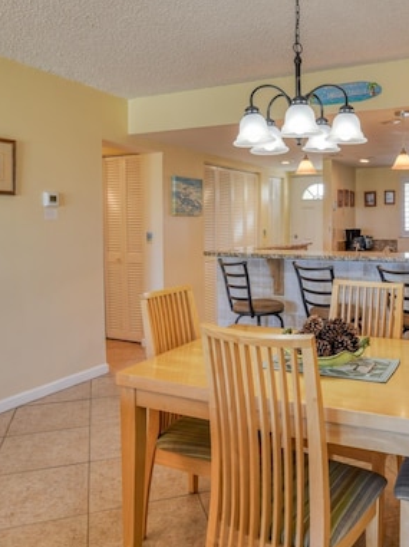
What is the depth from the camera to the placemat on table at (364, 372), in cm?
174.8
